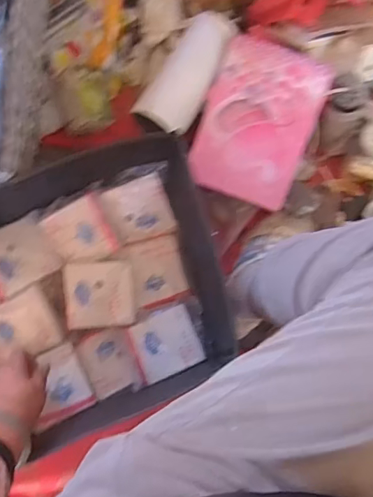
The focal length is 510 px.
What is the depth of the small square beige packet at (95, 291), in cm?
68.6
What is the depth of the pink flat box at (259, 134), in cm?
70.7
